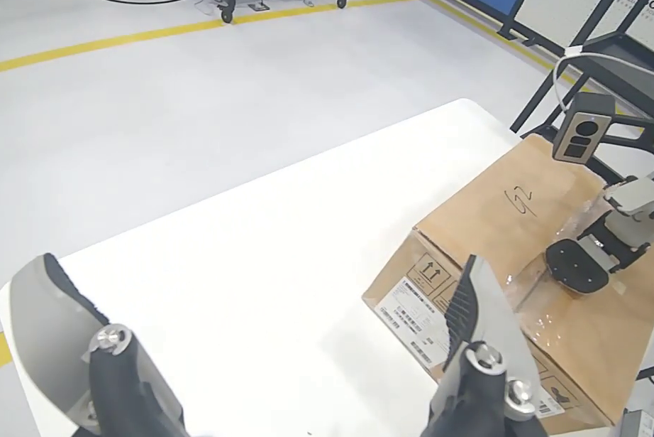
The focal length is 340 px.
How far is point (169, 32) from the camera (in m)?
1.941
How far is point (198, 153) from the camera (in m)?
1.432
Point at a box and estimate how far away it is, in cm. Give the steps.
Pixel: (588, 344)
Opposite edges: (430, 212), (637, 370)
Span in the image = √((637 − 430)² + (370 − 212)²) = 260 px
True span ≈ 24.0 cm
Distance from the camera = focal length × true span / span in the image = 340 × 24.0 / 260 = 31.4 cm
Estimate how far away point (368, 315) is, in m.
0.457
